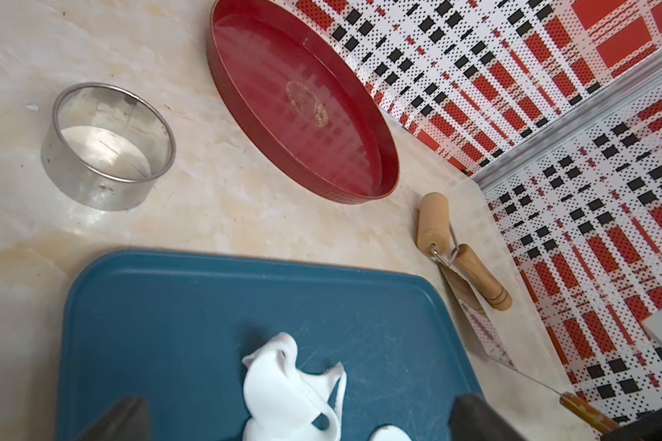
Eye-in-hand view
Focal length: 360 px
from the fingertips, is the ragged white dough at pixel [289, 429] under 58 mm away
no

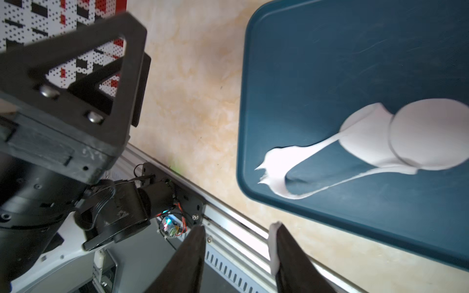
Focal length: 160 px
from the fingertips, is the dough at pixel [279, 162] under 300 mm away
yes

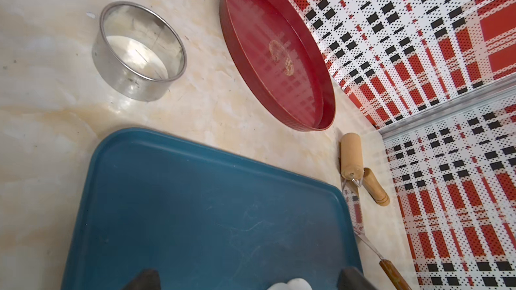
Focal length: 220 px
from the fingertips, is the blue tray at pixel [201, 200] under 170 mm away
yes

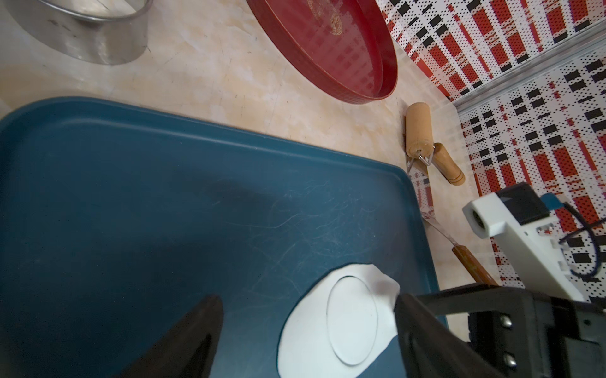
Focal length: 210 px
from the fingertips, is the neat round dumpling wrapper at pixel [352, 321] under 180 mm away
yes

